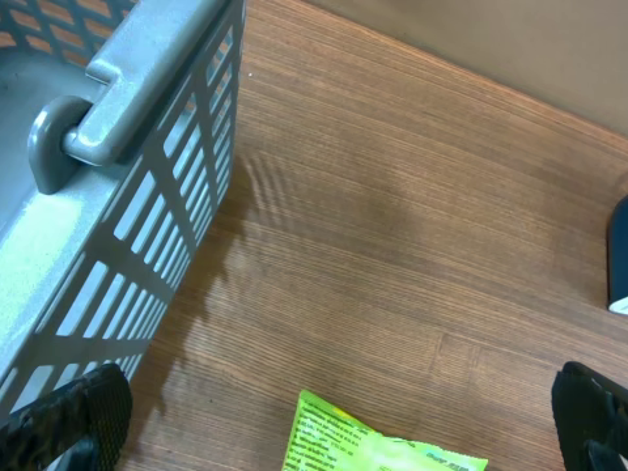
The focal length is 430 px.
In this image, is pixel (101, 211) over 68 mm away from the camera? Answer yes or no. yes
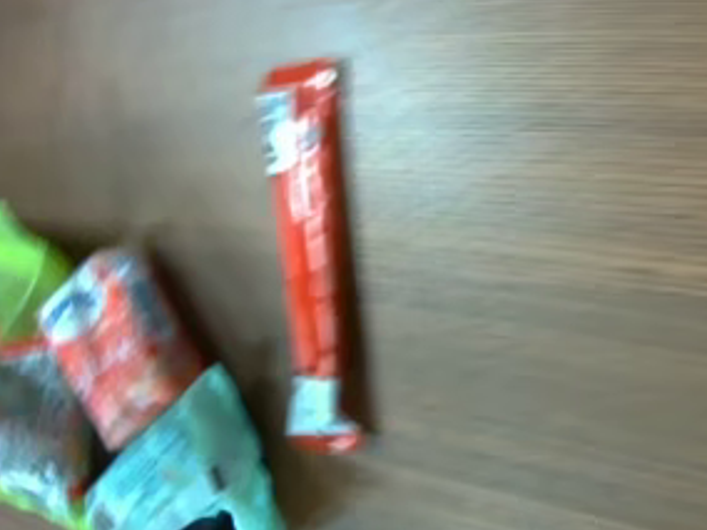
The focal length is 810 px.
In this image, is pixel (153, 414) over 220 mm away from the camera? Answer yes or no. yes
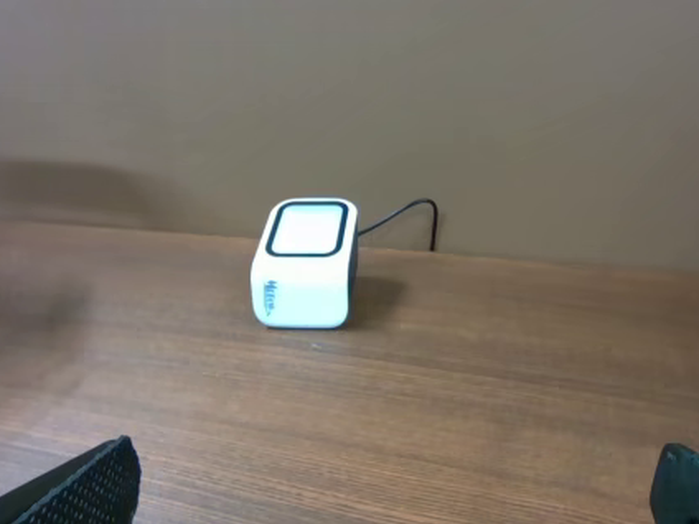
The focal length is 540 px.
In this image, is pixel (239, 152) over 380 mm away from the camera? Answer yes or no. yes
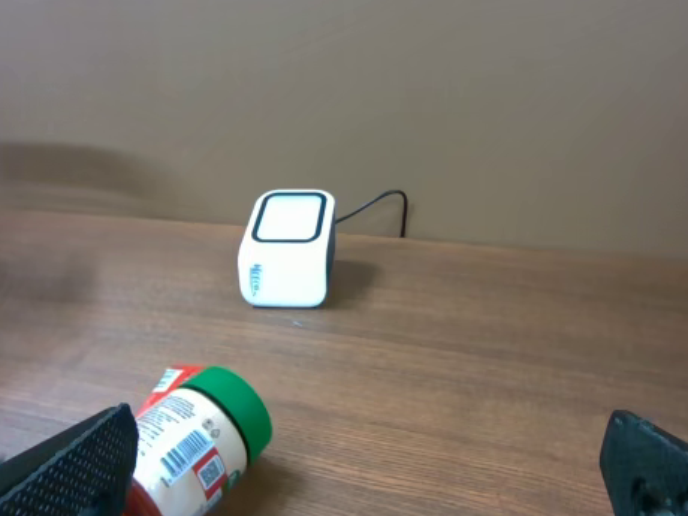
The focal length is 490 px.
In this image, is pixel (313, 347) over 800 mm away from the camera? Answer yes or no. no
